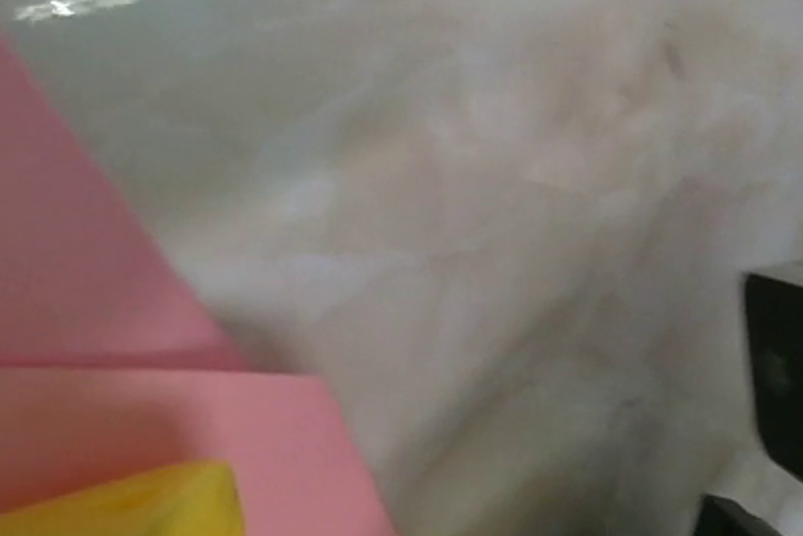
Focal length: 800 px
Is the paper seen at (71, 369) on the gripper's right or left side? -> Left
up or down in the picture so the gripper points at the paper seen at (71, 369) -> Up
